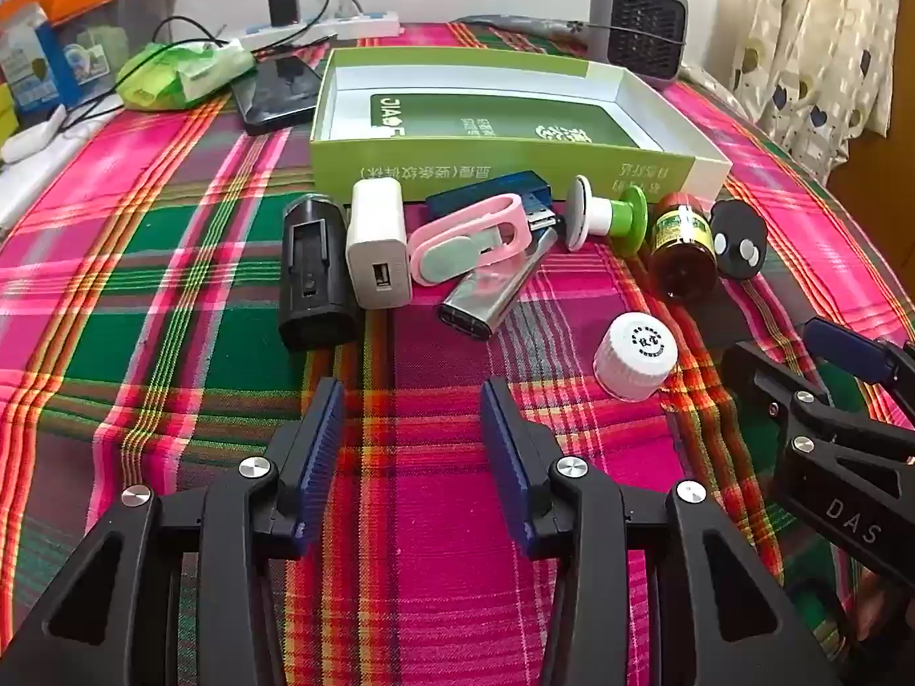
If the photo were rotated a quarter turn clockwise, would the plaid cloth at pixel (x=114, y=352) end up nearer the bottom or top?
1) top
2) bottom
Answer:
1) top
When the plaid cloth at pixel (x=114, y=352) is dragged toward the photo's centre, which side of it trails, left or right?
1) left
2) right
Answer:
1) left
